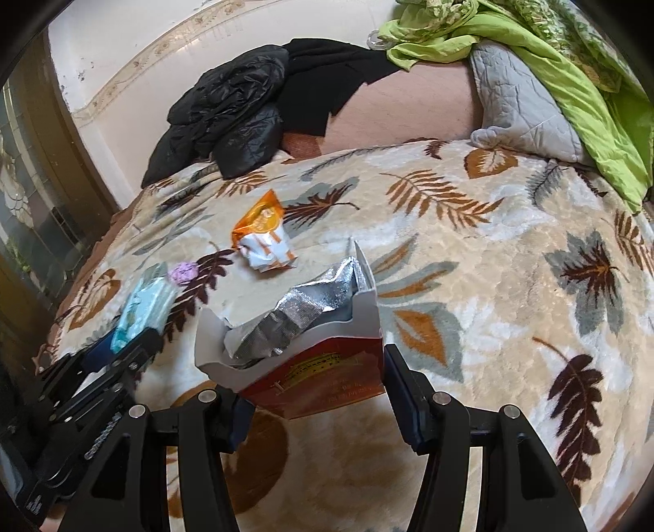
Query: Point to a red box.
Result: (323, 373)
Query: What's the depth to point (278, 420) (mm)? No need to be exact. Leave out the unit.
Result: 150
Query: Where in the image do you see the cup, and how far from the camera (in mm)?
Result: Not in view
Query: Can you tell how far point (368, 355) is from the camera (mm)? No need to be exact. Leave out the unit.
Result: 83
